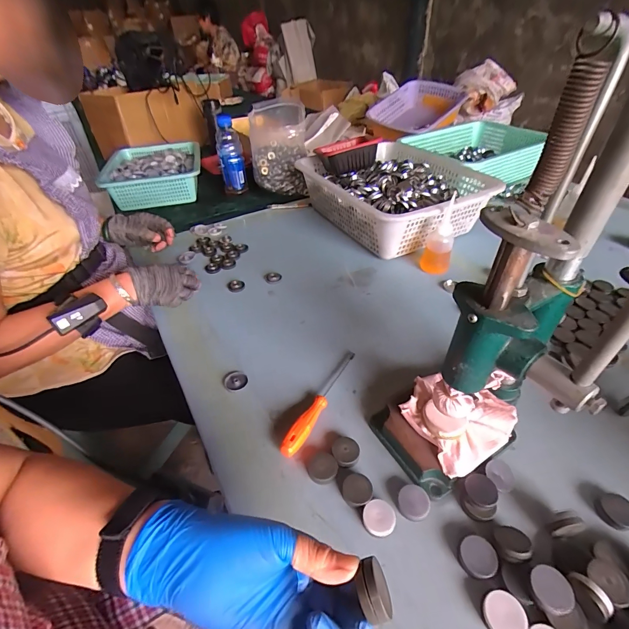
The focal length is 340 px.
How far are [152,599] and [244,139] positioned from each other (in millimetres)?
1368

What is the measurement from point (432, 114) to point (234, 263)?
3.443ft

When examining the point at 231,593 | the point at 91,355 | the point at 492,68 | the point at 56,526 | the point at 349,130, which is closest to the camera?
the point at 231,593

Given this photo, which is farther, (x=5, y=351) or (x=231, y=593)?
(x=5, y=351)

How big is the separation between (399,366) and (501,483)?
199 millimetres

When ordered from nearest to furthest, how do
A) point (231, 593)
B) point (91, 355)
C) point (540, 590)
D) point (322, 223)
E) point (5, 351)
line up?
point (231, 593)
point (540, 590)
point (5, 351)
point (91, 355)
point (322, 223)

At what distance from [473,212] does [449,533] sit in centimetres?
64.2

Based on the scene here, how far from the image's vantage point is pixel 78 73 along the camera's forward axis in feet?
1.715

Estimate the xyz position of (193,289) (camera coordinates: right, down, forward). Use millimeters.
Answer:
(-232, -47, 645)

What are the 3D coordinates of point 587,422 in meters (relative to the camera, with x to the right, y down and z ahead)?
(0.351, 0.139, 0.433)

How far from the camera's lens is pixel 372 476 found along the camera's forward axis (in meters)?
0.392

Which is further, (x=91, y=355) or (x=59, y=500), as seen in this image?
(x=91, y=355)

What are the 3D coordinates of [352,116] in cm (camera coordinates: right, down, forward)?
(14.6, -76.5, 130.1)

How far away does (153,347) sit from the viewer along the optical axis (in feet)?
2.339

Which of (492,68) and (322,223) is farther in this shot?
(492,68)

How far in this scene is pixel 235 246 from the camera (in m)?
0.806

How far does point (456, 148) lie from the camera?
45.87 inches

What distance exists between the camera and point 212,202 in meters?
1.040

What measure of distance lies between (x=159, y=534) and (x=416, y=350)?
422mm

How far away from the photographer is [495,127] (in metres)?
1.180

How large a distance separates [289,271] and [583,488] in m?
0.583

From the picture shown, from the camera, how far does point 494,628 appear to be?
0.287 meters

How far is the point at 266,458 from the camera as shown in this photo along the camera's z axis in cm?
41.2
